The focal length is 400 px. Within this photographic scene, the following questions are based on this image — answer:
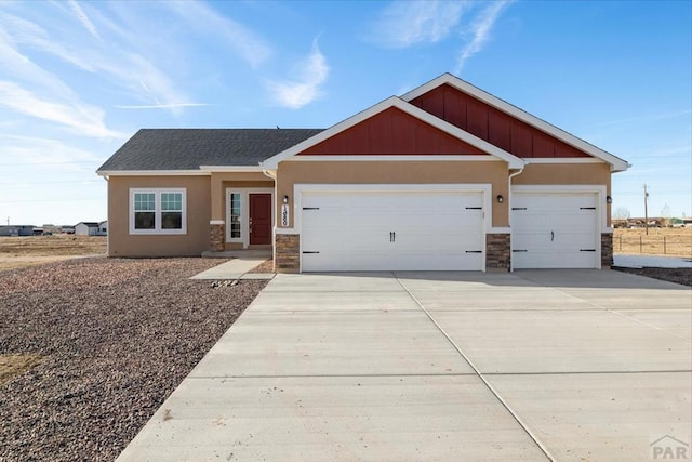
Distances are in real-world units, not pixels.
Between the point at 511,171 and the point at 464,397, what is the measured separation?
8.82 metres

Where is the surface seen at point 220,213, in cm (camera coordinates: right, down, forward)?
(-467, -64, 1498)

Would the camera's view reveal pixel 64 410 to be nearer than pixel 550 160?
Yes

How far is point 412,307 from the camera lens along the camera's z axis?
6.83 metres

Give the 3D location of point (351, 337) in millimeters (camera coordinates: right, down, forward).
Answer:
(78, 1381, 5270)

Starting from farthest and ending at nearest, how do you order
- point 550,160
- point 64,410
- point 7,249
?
1. point 7,249
2. point 550,160
3. point 64,410

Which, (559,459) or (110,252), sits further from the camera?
(110,252)

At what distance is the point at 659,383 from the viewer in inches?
151

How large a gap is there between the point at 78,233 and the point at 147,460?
79.6 metres

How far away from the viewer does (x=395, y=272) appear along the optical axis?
10.8m

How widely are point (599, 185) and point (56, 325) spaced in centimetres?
1316

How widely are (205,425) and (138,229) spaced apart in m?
14.4

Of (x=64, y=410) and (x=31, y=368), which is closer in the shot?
(x=64, y=410)

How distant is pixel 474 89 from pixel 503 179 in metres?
3.13

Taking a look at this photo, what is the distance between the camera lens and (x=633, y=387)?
373 centimetres

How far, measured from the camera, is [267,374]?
13.3 ft

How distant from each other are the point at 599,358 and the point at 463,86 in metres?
9.63

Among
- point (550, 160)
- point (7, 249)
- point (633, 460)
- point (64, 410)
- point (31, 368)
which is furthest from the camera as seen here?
point (7, 249)

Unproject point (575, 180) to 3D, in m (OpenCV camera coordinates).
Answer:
(6.64, -1.47, 11.68)

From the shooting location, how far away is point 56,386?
375cm

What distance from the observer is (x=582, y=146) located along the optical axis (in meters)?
11.5

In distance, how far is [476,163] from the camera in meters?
10.8

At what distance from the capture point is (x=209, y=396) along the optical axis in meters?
3.59
